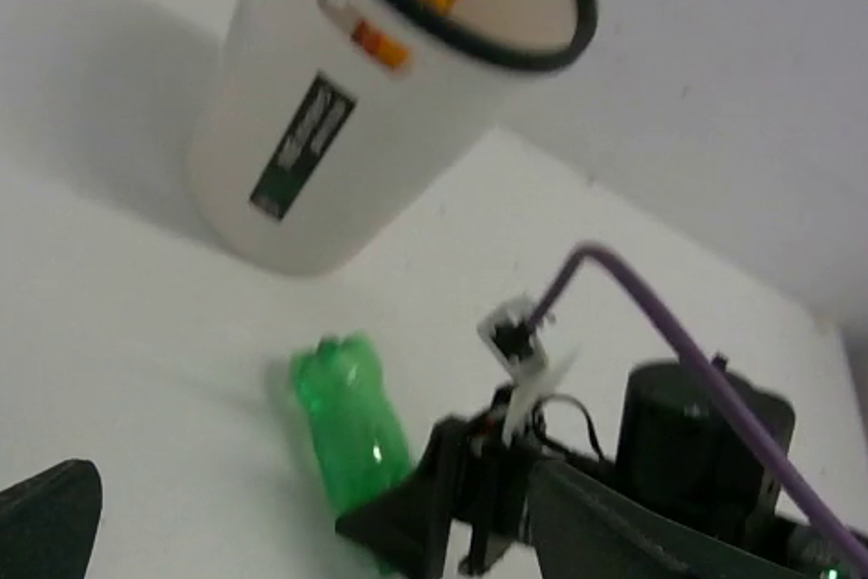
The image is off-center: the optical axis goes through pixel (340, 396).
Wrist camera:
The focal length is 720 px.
1. quick one: x, y, z of the dark label from the camera in inches? axes x right, y down, z forward.
(-0.3, -6.1, 15.3)
2. What are the camera-frame x, y, z coordinates of the green plastic bottle, in inches? The axes are x right, y down, z forward.
(-0.1, -0.5, 18.5)
